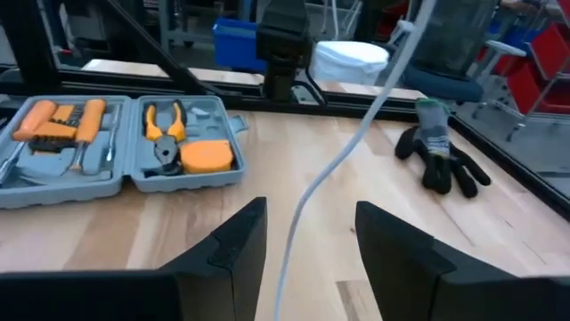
would 7 inches of forward travel leave the gripper short of the glove
Answer yes or no. Yes.
Must the end effector translate rightward to align with the grey plastic tool case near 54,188? Answer yes or no. No.
Need depth of the grey plastic tool case from the camera. 10.2 inches.
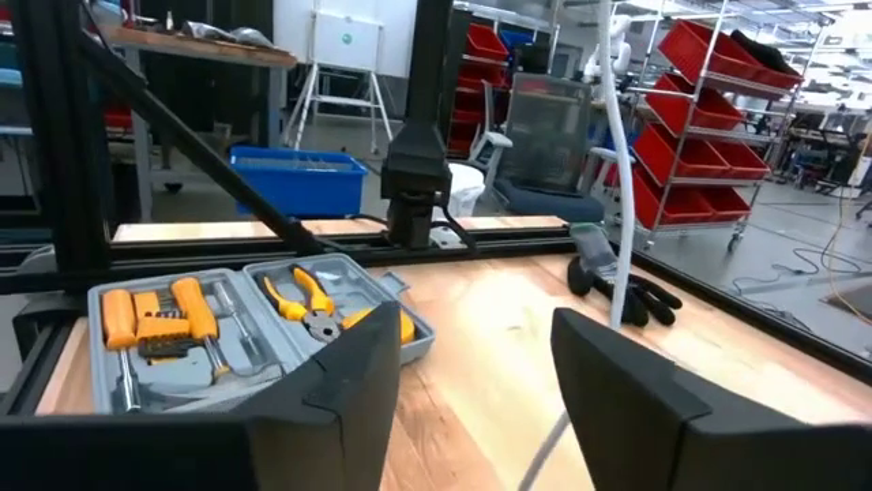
would 13 inches of forward travel leave the gripper short of the tool tray near 177,390
Answer yes or no. No.
Must the end effector translate rightward to align with the tool tray near 177,390? Answer yes or no. No.
